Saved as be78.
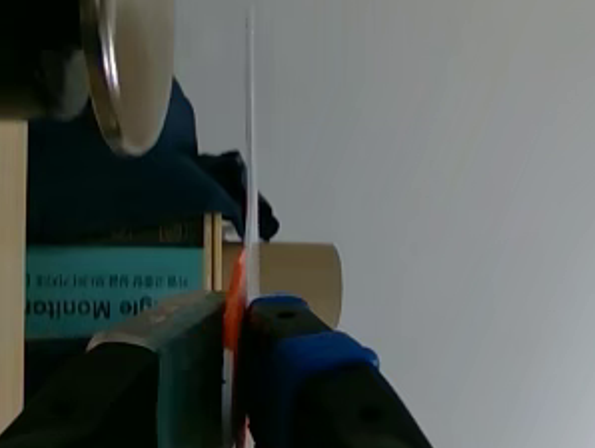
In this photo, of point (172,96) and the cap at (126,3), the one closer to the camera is the cap at (126,3).
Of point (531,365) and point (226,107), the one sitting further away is point (531,365).
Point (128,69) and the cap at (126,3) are 10 mm apart.
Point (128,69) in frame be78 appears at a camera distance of 132 mm.
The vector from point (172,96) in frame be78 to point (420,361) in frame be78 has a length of 759 mm.
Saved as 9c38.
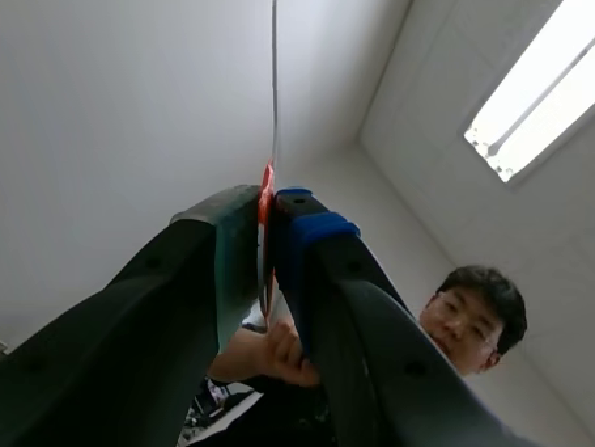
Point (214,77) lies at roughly 1540 mm from the camera.
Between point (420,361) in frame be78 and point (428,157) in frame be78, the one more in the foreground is point (428,157) in frame be78.
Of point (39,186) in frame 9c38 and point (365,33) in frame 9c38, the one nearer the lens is point (39,186) in frame 9c38.
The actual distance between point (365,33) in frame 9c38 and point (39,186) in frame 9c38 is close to 1184 mm.
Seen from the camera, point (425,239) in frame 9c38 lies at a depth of 2541 mm.
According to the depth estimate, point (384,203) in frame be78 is 1079 mm from the camera.
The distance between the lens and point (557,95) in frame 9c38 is 1444 mm.
